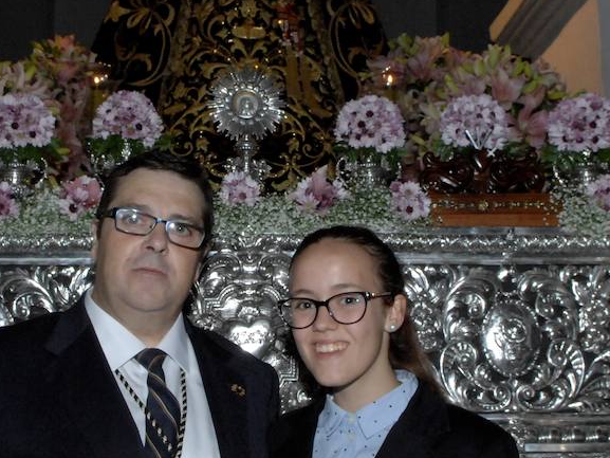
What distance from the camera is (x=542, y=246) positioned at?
3366 mm

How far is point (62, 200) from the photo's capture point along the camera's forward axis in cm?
335

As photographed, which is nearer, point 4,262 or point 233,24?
point 4,262

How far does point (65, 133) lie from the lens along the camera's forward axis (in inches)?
146

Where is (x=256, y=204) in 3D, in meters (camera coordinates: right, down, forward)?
(-0.16, -0.08, 3.45)

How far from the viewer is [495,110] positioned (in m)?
3.46

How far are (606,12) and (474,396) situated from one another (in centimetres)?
275

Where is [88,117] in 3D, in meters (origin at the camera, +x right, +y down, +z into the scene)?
(-0.92, -0.47, 4.51)

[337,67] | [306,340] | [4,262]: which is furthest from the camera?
[337,67]

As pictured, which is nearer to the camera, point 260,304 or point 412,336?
point 412,336

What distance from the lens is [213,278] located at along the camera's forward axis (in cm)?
335

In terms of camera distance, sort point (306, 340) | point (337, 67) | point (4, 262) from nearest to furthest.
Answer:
point (306, 340)
point (4, 262)
point (337, 67)

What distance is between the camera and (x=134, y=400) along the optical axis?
2.46 m

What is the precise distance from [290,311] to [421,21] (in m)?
9.21

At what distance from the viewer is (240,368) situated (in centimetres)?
268

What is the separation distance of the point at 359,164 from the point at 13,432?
64.2 inches

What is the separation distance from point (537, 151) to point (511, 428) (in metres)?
0.92

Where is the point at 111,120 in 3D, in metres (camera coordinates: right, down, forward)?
(-0.64, -0.36, 3.53)

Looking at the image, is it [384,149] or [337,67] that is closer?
[384,149]

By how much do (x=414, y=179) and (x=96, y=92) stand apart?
1.71m

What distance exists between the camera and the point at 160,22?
19.8ft

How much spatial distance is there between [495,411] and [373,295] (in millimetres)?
1020

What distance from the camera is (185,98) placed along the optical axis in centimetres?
573
